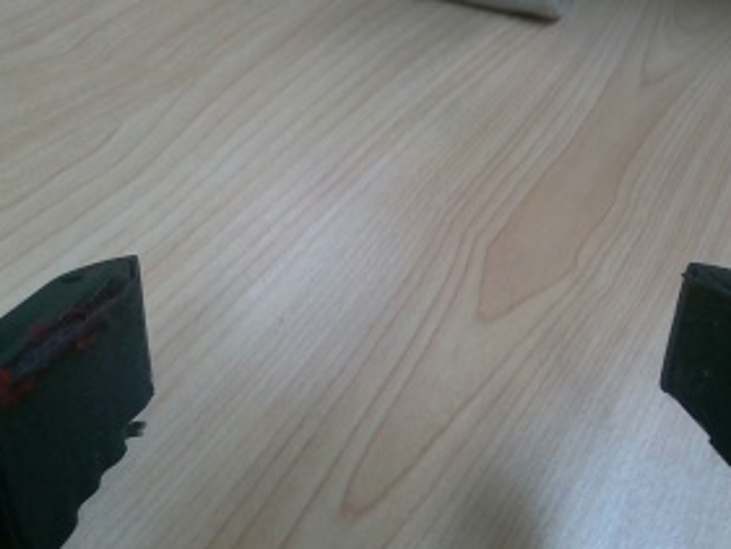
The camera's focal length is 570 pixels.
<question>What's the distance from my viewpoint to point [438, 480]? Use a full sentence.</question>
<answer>Looking through the camera, point [438, 480] is about 12.2 centimetres away.</answer>
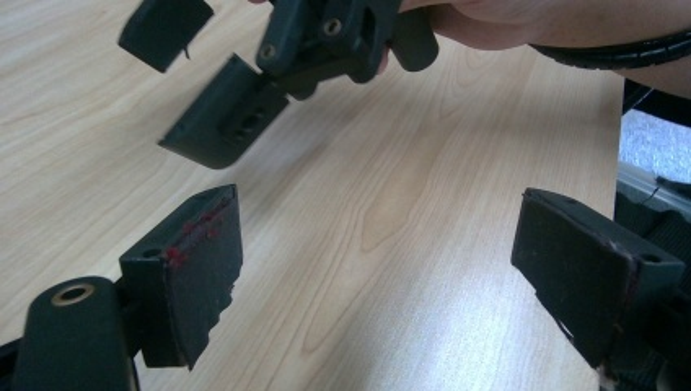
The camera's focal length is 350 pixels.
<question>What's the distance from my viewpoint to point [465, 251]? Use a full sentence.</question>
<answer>Looking through the camera, point [465, 251] is about 19.7 centimetres away.</answer>
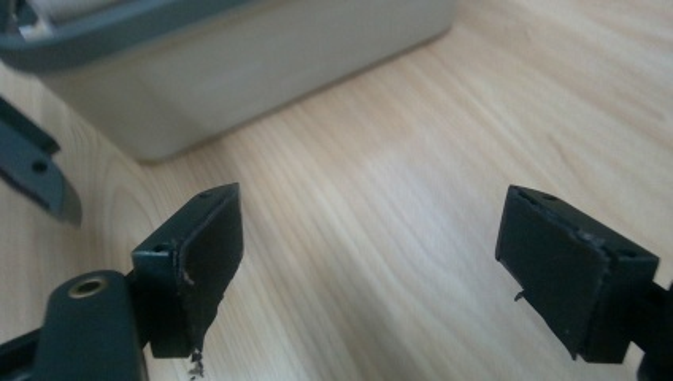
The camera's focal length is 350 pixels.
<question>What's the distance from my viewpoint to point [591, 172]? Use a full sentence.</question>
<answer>Looking through the camera, point [591, 172] is about 17.4 centimetres away.</answer>
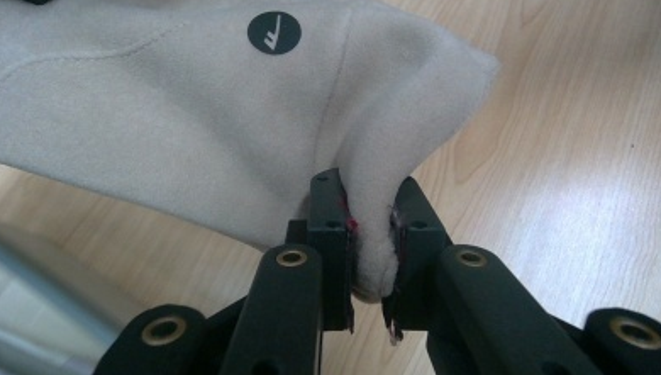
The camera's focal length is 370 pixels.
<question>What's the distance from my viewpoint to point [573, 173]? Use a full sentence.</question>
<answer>Looking through the camera, point [573, 173] is about 20.9 centimetres away.</answer>
